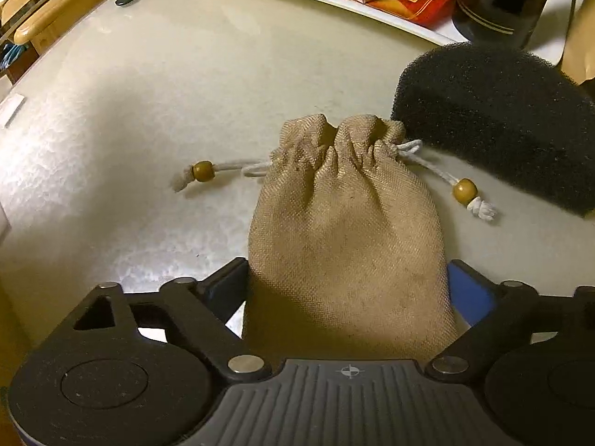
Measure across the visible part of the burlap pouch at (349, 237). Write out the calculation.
True size ≈ 8.1 cm
Edge pixels: (249, 235), (442, 239)
Size in the image = √((442 - 249)² + (239 - 235)²) = 193 px
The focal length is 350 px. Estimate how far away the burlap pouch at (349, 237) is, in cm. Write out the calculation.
Depth = focal length × true size / size in the image = 350 × 8.1 / 193 = 14.7 cm
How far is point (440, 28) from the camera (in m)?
0.241
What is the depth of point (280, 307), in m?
0.129
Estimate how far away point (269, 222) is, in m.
0.142
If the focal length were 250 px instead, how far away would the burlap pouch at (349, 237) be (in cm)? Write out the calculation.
Depth = focal length × true size / size in the image = 250 × 8.1 / 193 = 10.5 cm
